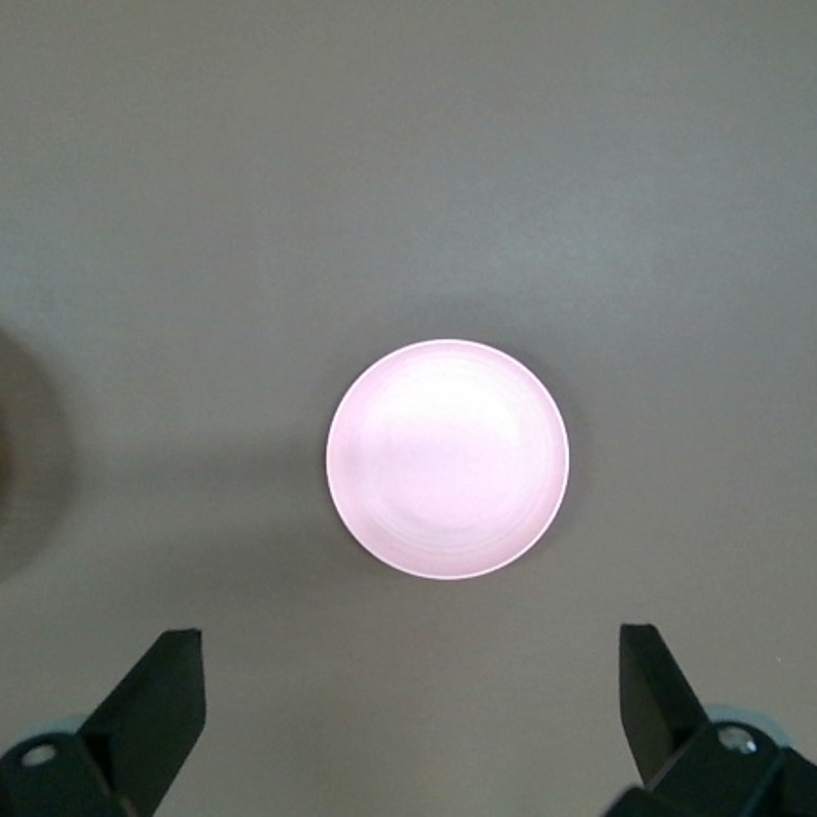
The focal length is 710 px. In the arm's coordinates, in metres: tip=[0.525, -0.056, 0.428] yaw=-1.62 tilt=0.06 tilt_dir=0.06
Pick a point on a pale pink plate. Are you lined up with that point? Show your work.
Pale pink plate: at (449, 456)
Going straight down, the gripper lands at: (444, 423)
Gap right in the image ~ 0.004 m
Gap up in the image ~ -0.028 m
Image right, in the arm's axes = (cos(yaw), sin(yaw)) = (cos(-1.62), sin(-1.62)) = (-0.049, -0.999)
Image up, in the arm's axes = (-sin(yaw), cos(yaw)) = (0.999, -0.049)
Move = gap right * image right + gap up * image up = 0.004 * (-0.049, -0.999) + (-0.028) * (0.999, -0.049) = (-0.028, -0.003) m
Target = tip + move = (0.525, -0.056) + (-0.028, -0.003) = (0.497, -0.059) m
Distance to move = sqrt((-0.028)**2 + (-0.003)**2) = 0.028 m
Lined up (within 0.02 m)? 0.028 >= 0.02, so no
